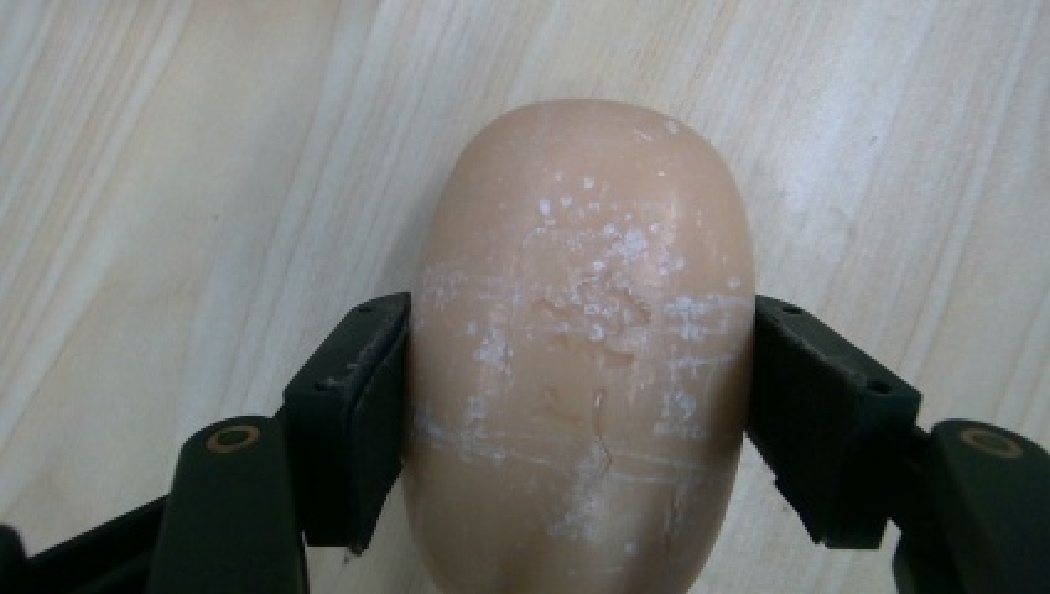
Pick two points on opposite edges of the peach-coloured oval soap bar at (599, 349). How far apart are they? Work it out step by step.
Physical size ≈ 5.2 cm
Opposite edges: (412, 342), (749, 356)
Size in pixels = √((749 - 412)² + (356 - 342)²) = 337 px
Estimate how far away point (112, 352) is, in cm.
12.0
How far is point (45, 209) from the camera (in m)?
0.120
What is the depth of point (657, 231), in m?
0.076
